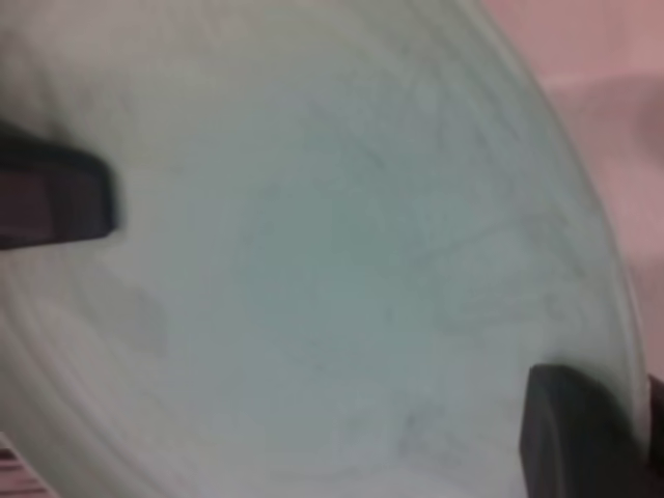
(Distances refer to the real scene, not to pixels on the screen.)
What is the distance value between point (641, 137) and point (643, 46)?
1.23 inches

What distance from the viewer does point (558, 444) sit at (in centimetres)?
9.4

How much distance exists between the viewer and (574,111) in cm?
22.7

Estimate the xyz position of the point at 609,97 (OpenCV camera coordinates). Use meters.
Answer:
(0.097, -0.054, 0.218)

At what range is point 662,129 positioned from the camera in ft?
0.662

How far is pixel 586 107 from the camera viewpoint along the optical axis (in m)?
0.224

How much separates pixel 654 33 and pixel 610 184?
0.051 meters

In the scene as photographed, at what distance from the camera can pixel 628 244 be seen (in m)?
0.205

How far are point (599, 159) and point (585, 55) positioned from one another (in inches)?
1.56

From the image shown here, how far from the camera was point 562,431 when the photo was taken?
97mm

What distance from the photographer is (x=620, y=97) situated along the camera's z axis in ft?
0.704

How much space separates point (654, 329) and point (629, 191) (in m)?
0.045

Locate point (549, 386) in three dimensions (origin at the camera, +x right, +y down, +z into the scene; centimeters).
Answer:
(3.9, 2.3, 11.1)

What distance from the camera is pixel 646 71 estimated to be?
0.684 feet

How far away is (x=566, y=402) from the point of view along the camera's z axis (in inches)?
4.17

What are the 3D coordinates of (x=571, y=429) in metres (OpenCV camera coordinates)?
(0.038, 0.027, 0.098)
